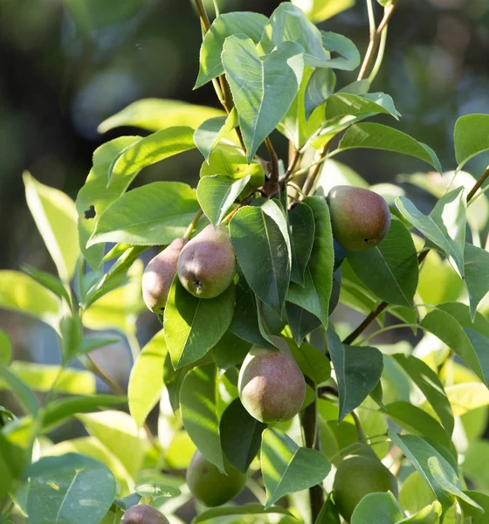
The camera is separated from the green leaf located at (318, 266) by 846 mm.
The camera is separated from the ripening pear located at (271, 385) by 838 mm.
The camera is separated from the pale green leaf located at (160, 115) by 1001 mm.
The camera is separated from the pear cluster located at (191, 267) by 821 mm.
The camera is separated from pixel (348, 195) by 881 mm.
